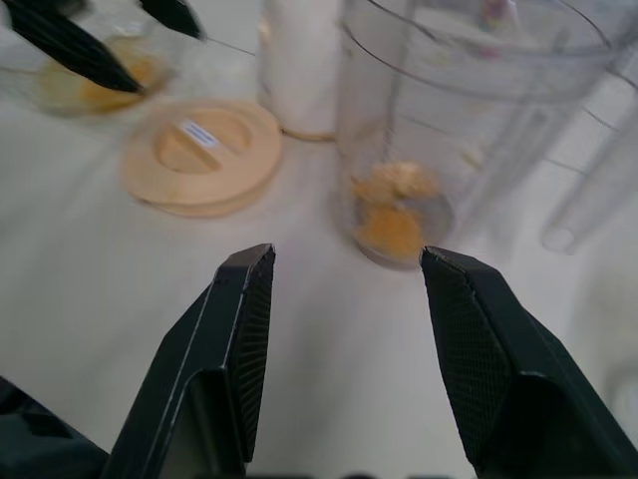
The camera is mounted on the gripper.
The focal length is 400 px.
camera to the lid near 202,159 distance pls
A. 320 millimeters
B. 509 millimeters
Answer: A
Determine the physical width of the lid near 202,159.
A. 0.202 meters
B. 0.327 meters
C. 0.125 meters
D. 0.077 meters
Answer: C
